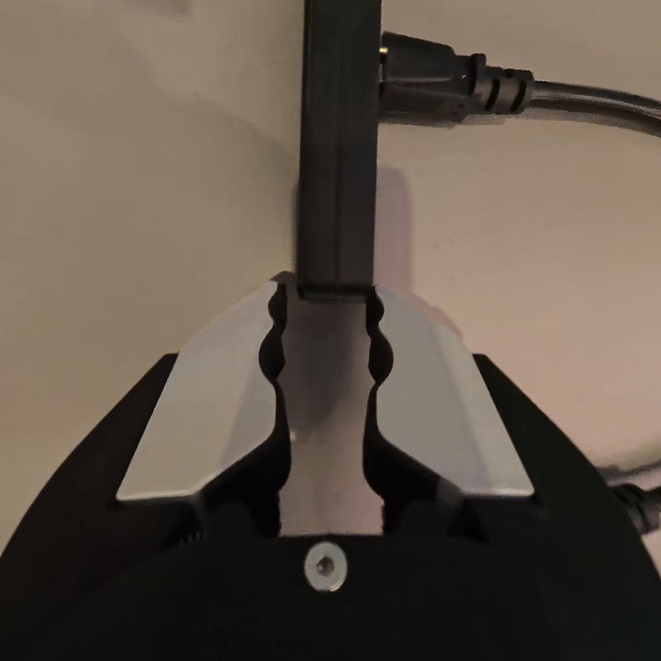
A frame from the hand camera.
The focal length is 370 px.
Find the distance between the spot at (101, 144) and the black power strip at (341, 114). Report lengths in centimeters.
10.4cm
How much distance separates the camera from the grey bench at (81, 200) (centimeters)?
15.1cm
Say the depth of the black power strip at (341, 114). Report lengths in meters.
0.116m
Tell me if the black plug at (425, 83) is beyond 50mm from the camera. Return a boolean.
True
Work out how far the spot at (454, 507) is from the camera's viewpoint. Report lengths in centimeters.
6.5cm
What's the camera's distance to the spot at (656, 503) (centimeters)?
15.1cm
